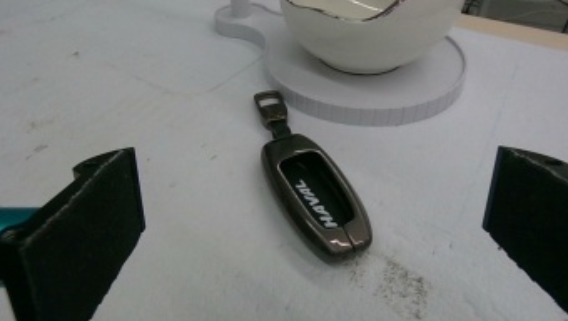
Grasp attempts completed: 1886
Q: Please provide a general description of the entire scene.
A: A dark key fob with a metallic frame and a clip lies on a white, somewhat marked surface between two black gripper jaws. Behind it, a glossy white bowl with a dark rim line rests on a round white base with a ridged edge. Some dark specks are scattered on the surface near the fob.
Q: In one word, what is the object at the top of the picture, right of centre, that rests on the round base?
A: Bowl
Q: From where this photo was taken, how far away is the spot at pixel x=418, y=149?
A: 244 mm.
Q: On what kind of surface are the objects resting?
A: A white, slightly dirty tabletop
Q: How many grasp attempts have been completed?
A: 1886 grasp attempts
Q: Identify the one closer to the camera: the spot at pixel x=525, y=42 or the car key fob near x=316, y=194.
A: The car key fob near x=316, y=194.
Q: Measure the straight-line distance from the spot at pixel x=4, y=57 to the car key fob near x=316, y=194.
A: 358 mm.
